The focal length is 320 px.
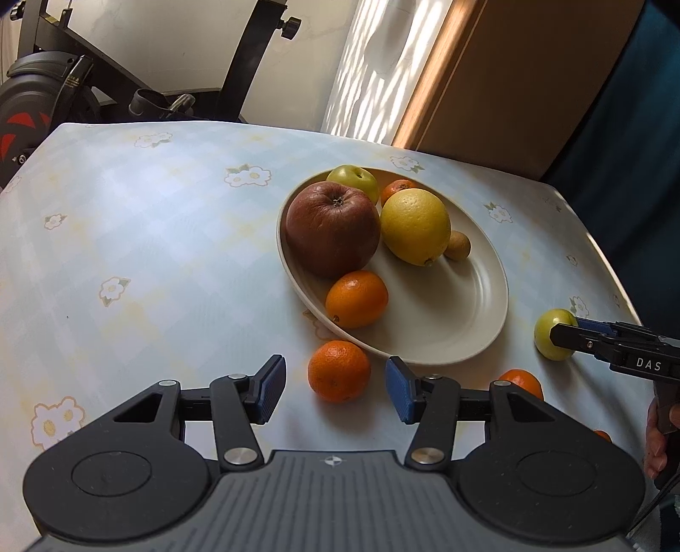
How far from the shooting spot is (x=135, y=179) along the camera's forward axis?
0.25 meters

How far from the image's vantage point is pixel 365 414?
18.5 cm

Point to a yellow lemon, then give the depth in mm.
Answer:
[415, 226], 222 mm

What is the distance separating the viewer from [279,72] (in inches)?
32.25

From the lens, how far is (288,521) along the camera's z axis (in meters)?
0.04

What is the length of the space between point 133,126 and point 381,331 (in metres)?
0.39

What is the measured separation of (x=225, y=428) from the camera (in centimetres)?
7.0

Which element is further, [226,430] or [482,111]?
[482,111]

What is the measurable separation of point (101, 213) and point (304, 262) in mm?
189

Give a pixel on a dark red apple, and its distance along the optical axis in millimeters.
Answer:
(332, 228), 192 millimeters

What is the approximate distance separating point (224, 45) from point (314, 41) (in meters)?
0.27

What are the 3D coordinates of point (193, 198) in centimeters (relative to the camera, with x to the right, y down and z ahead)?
(-12.4, -7.7, 25.1)

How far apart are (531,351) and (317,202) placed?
229 mm

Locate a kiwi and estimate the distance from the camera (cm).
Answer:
(458, 245), 26.6 cm

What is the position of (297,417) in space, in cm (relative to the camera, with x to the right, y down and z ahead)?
(-2.2, 7.7, 17.4)

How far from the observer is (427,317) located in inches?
9.24

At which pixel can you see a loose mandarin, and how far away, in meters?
[339,370], 0.165 meters

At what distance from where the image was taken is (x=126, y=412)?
0.230 feet

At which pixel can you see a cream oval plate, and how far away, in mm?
(476, 306), 251 mm

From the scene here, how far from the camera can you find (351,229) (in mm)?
193

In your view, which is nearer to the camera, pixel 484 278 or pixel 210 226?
pixel 210 226

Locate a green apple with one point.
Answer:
[354, 181]

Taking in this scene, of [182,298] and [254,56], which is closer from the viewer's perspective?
[182,298]
